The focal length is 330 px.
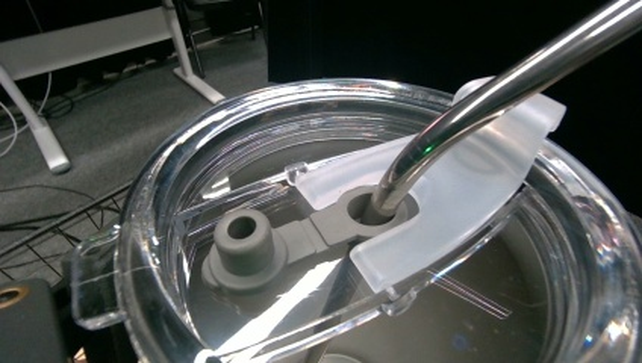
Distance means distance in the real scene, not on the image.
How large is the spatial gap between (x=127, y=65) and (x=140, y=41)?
0.35 meters

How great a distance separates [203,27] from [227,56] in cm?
26.4

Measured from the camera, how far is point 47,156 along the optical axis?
1.34 m

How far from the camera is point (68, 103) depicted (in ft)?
5.58

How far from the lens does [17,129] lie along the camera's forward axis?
1530 mm

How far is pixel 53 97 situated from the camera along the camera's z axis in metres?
1.72

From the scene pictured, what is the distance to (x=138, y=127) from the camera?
1558mm

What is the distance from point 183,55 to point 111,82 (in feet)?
1.60

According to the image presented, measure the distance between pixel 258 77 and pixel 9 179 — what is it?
122.4 cm

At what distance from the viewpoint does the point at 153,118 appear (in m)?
1.61

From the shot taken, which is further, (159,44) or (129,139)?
(159,44)

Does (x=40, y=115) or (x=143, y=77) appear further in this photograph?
(x=143, y=77)

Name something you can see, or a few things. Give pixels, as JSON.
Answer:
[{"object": "metal straw", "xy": [485, 91]}]

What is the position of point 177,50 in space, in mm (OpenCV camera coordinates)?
(-760, -698, 1735)

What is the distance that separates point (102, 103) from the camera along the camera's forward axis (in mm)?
1704

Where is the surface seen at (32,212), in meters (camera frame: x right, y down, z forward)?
(-1.051, 0.111, 1.187)

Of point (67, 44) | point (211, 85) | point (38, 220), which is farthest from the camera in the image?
point (211, 85)

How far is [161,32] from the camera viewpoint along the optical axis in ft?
5.52
